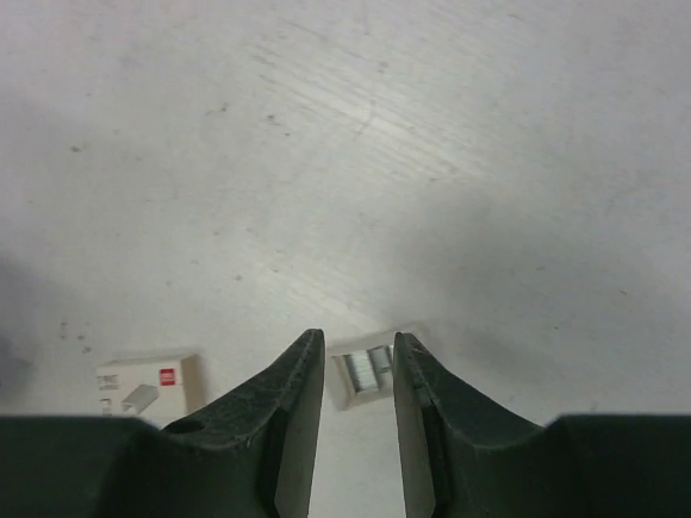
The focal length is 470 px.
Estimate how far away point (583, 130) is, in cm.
20.0
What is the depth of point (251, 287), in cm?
23.7
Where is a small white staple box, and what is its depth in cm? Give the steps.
Position in the image: (156, 389)
Endpoints: (100, 397), (200, 386)
Apparent size = sqrt((200 - 100)**2 + (397 - 386)**2) = 101 px
Actual size ~ 5.2 cm
Distance = focal length * actual size / apparent size = 470 * 5.2 / 101 = 24.2 cm
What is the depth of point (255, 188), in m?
0.23
